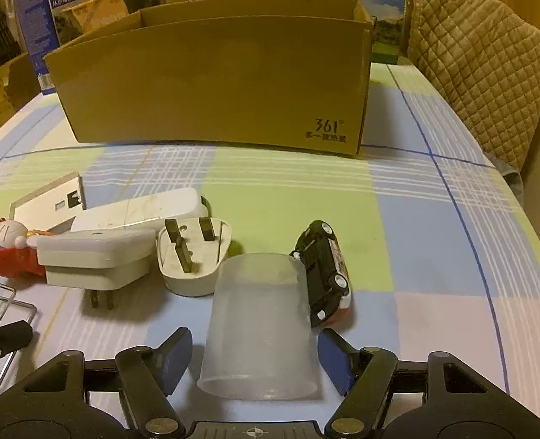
How far is pixel 369,235 to pixel 361,286? Answer in meters. Digits only.
0.047
the depth at pixel 438,397? Answer in meters. Digits only.
0.059
How far is pixel 369,235 from where the picture was taken? Answer in meters. Digits only.
0.223
Depth estimate for pixel 485,285, please. Answer in meters. Digits only.
0.186
Which is closer to the camera if you compare pixel 466,153 and pixel 361,286?
pixel 361,286
From the camera, how far is pixel 361,358? Answer in meters. Digits only.
0.094
Estimate, in the real 3D scene, the distance from pixel 466,153 to pixel 124,267. Answer in meters. Digits only.
0.355
